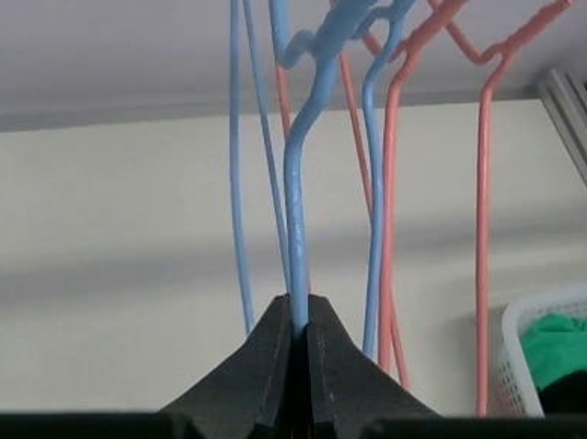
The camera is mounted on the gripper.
distance the point at (x=83, y=119) and the point at (x=135, y=20)
In mm, please. Number only.
136
Give me the depth of the point at (x=135, y=20). In mm, please. Number only.
573
Is the point at (x=165, y=154) or the point at (x=71, y=364) the nearer one?
point at (x=71, y=364)
Of the two, the point at (x=15, y=349) and the point at (x=442, y=86), which is closest to the camera?
point at (x=15, y=349)
Range to the point at (x=26, y=275) in mm? Number only.
556
